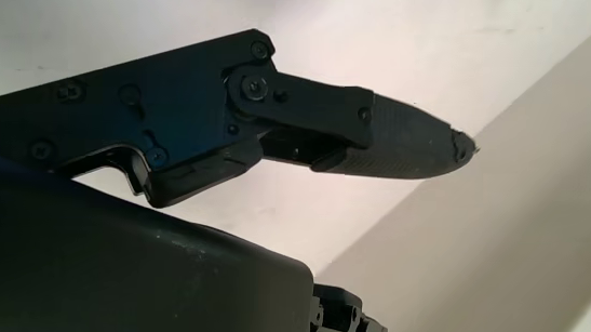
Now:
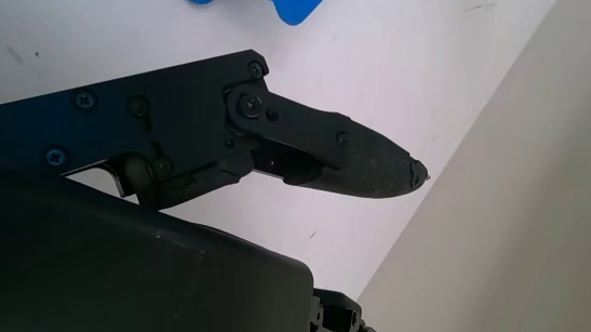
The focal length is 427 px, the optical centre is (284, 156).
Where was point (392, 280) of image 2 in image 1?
[343, 273]
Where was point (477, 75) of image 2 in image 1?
[479, 96]
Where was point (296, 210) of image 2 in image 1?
[258, 179]
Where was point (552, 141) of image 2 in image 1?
[537, 180]
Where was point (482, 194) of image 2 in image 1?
[454, 213]
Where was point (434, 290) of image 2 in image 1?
[382, 292]
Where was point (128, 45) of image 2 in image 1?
out of view
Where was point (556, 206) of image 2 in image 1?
[523, 243]
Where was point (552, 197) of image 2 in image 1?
[521, 234]
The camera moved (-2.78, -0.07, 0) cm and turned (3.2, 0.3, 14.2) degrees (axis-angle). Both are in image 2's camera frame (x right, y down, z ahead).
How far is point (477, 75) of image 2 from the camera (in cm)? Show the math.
In image 1: (479, 96)
Lens distortion: small
Without the rotation = (479, 96) rotated by (-3.2, -0.3, -14.2) degrees = (457, 75)
Parallax in x = 457 − 477 = -20 px
Pixels from centre = 457 − 284 = 173 px
Depth = (focal length × move right − pixels from centre × move ahead) / parallax = (427 × (-2.78) − 173 × 0) / (-20) = (-1187.06 − 0) / (-20) = -1187.06 / (-20) = 59.4 cm
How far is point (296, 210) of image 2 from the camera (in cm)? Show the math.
In image 1: (258, 179)
Lens distortion: small
Without the rotation = (258, 179) rotated by (-3.2, -0.3, -14.2) degrees = (265, 209)
Parallax in x = 265 − 296 = -31 px
Pixels from centre = 265 − 284 = -19 px
Depth = (focal length × move right − pixels from centre × move ahead) / parallax = (427 × (-2.78) − (-19) × 0) / (-31) = (-1187.06 − 0) / (-31) = -1187.06 / (-31) = 38.3 cm
